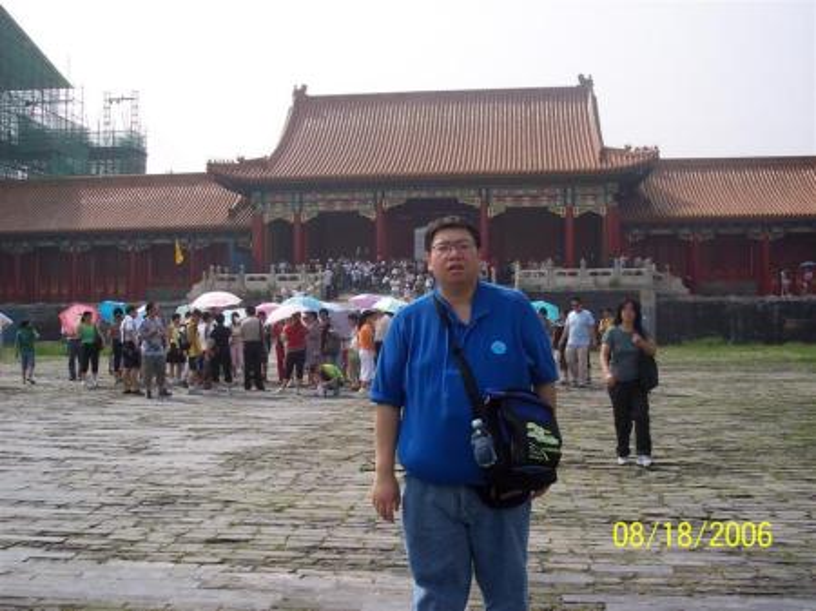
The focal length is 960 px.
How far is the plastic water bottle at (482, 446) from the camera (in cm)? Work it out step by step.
Edges: (476, 418), (487, 467)
Actual span: about 16.5 cm
Span in pixels = sqrt((487 - 476)^2 + (467 - 418)^2) = 50 px
Distance = focal length * actual span / span in pixels = 960 * 16.5 / 50 = 316.8 cm
